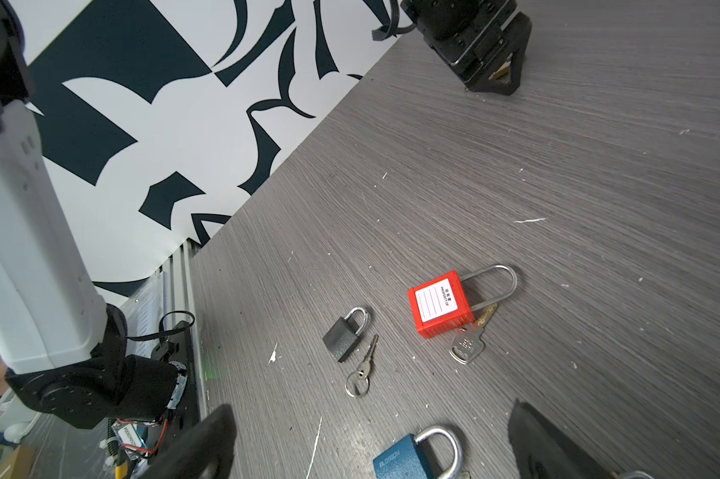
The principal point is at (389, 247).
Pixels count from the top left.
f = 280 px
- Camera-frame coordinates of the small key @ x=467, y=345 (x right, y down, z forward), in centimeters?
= 7.3, 6.6, 22.4
